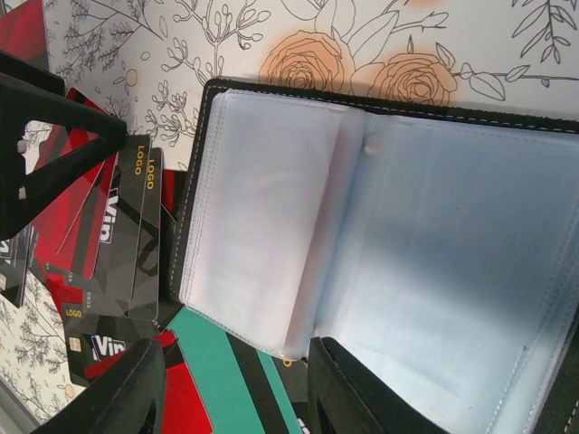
(1) Would the NumPy slice img[:, :img.shape[1] // 2] include the black VIP card at 142,306?
Solution: yes
(2) If the gripper needs to retreat from the black VIP card at 142,306, does it go right or left from the camera's viewpoint?
Solution: right
